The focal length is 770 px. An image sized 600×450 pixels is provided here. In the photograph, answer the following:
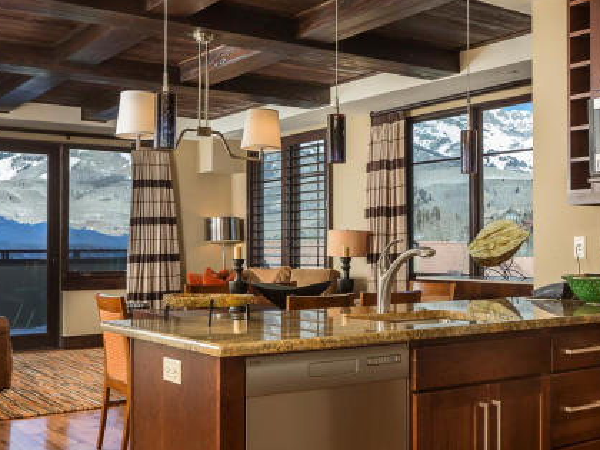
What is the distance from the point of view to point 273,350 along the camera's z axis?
6.91 ft

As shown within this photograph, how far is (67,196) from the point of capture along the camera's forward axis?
30.7 ft

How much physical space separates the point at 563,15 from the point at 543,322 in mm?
2140

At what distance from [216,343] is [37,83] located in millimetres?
5610

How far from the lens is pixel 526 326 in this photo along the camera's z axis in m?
2.72

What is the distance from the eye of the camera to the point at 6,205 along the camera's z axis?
29.7 feet

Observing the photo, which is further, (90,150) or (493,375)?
(90,150)

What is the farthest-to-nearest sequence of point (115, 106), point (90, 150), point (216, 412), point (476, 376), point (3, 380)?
point (90, 150) → point (115, 106) → point (3, 380) → point (476, 376) → point (216, 412)

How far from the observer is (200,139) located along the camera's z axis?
395 inches

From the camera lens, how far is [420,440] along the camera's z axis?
2424mm

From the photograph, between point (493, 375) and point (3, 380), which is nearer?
point (493, 375)

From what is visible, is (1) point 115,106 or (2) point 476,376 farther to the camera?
(1) point 115,106

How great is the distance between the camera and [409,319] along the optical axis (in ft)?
9.82

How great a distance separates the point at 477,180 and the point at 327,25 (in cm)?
209

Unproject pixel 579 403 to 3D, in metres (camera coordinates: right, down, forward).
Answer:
(1.11, 0.71, 2.92)

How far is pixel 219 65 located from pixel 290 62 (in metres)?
0.60

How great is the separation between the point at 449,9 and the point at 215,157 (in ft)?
15.9

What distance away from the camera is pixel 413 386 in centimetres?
243

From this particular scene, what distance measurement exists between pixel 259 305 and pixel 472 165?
7.80ft

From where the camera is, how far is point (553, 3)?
4.25m

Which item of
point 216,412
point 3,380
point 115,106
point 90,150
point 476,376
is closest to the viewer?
point 216,412

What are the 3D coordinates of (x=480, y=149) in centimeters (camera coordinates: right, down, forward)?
(155, -65, 653)

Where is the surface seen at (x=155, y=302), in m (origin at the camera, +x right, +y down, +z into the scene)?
(-1.71, 0.93, 9.29)
